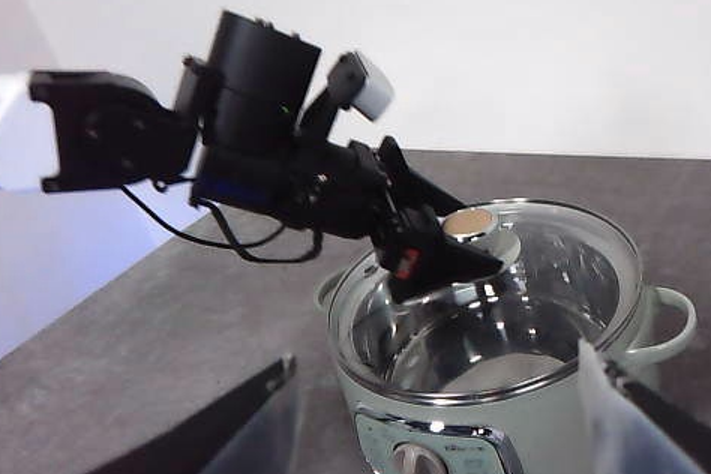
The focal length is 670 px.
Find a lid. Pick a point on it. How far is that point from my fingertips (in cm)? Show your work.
Where the fingertips would meet: pixel (444, 372), depth ≈ 13.4 cm
Lid: pixel (491, 338), depth ≈ 61.2 cm
Ahead = object depth - fingertip depth = 61.2 - 13.4 = 47.8 cm
Right of the fingertips ≈ 4.2 cm
Down from the fingertips ≈ 6.1 cm
Straight-line distance = √(ahead² + right² + down²) = √(47.8² + 4.2² + 6.1²) = 48.4 cm
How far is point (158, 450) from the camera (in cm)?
9.0
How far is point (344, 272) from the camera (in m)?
0.565
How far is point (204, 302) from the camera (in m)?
0.841
